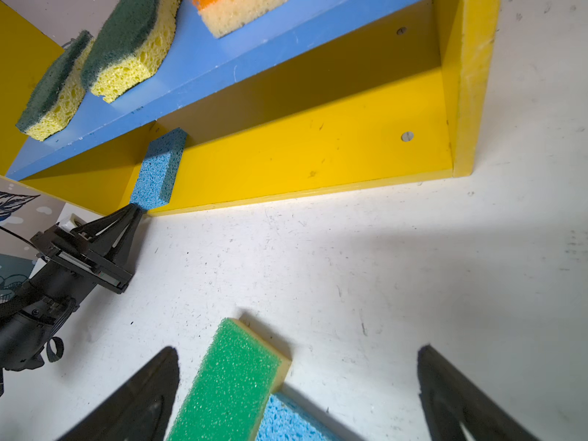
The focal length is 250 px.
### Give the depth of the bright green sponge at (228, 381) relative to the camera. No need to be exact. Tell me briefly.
0.20 m or so.

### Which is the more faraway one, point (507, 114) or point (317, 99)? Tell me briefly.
Probably point (317, 99).

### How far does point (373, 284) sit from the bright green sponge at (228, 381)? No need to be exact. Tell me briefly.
Around 0.14 m.

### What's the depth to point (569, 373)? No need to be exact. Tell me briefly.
Around 0.13 m.

